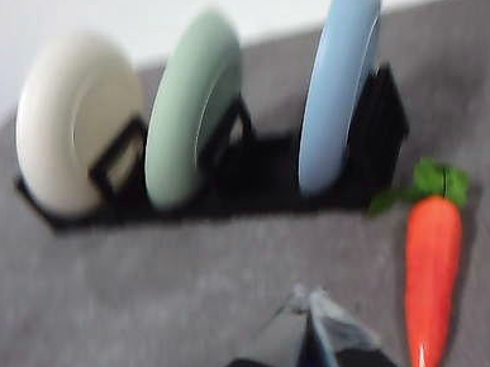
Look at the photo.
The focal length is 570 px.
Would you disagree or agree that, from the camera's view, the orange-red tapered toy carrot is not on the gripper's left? agree
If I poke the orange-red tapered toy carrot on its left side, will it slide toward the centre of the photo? no
